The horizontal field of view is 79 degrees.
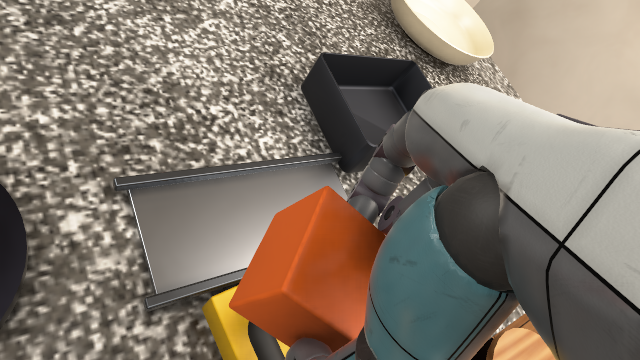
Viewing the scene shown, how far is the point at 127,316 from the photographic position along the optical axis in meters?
0.278

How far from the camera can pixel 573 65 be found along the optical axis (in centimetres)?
227.8

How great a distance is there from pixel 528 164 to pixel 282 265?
11.0cm

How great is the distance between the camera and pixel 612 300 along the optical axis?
0.199 ft

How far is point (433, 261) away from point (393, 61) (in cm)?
49.3

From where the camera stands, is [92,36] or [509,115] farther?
[92,36]

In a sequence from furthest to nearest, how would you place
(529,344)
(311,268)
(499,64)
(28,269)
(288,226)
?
(499,64)
(529,344)
(28,269)
(288,226)
(311,268)

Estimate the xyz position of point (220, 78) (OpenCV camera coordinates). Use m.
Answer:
(-0.115, -0.117, 0.445)

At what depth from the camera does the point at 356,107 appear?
53.7 cm

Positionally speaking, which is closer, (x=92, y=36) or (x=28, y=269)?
(x=28, y=269)

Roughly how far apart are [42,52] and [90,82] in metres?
0.048

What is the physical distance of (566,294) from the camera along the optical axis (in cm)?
6.8

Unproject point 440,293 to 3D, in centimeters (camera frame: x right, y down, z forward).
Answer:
(3.0, 2.8, 9.5)

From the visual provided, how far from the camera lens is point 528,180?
83 millimetres

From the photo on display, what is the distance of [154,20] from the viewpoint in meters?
0.443

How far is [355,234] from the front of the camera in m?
0.189

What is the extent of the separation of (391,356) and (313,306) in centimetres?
5.2

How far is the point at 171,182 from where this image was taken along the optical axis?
1.107 feet

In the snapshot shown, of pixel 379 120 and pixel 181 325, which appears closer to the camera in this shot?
pixel 181 325

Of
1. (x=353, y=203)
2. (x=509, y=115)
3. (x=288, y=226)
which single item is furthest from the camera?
(x=353, y=203)

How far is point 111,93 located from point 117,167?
83 millimetres

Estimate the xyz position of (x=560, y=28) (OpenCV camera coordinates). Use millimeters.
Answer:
(1435, -904, 2306)

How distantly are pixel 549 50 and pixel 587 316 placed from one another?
110.12 inches
